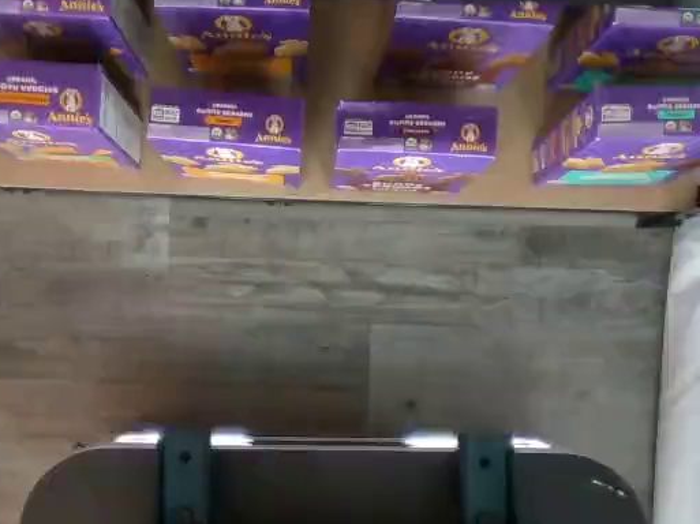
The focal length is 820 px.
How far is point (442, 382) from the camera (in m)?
1.012
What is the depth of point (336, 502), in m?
0.676
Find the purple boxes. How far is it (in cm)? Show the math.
Location: (225, 135)
Edges: (149, 127), (301, 141)
Apparent size = sqrt((301 - 149)**2 + (141 - 127)**2) = 153 px
Real size ~ 13.7 cm
Distance = focal length * real size / apparent size = 820 * 13.7 / 153 = 73.4 cm
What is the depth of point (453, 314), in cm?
101.1
